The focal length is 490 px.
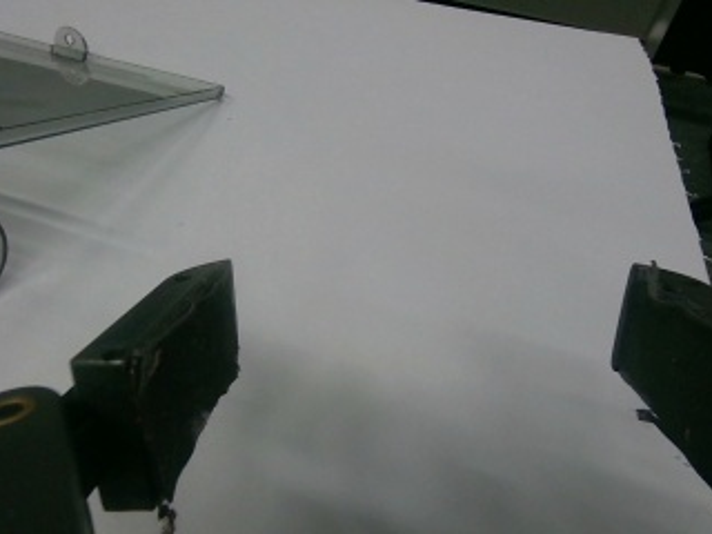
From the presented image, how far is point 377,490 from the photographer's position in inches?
4.70

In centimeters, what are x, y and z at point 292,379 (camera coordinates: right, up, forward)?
(-1.8, -3.2, 13.9)

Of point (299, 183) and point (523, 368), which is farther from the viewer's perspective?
point (299, 183)

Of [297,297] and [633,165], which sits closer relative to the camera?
[297,297]

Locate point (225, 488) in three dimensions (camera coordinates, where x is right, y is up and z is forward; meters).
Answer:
(-0.031, -0.053, 0.118)

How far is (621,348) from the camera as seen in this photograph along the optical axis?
9.0 cm

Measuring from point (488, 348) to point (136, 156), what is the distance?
161 millimetres

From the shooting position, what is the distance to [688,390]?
0.241 ft

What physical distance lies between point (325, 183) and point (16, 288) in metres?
0.113

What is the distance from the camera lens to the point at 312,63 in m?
0.281

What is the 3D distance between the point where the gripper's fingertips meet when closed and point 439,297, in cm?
5.4

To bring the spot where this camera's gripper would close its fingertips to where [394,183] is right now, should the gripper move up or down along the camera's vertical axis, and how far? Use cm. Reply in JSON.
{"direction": "up", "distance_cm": 4.2}

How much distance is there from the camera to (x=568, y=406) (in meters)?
0.138

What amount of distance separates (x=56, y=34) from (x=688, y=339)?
336 mm

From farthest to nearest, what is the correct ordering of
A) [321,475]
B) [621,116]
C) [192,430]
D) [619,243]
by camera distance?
[621,116] > [619,243] > [321,475] > [192,430]

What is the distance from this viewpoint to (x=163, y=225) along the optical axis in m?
0.179

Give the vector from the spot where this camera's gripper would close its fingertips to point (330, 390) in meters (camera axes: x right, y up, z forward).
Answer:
(-0.021, -0.028, 0.025)

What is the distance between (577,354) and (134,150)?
19.1 cm

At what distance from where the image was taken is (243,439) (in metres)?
0.126

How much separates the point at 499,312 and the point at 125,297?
0.397 ft

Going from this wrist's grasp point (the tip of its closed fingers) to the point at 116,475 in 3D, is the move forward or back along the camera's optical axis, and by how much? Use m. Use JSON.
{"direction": "back", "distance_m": 0.046}

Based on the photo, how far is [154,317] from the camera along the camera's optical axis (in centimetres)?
7.1

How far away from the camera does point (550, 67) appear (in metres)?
0.303

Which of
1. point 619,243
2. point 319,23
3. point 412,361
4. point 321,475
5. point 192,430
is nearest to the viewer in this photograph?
point 192,430

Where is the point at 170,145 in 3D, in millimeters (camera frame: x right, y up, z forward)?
(-80, 53, 213)

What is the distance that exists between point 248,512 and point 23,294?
0.100 meters

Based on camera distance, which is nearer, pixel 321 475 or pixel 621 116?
pixel 321 475
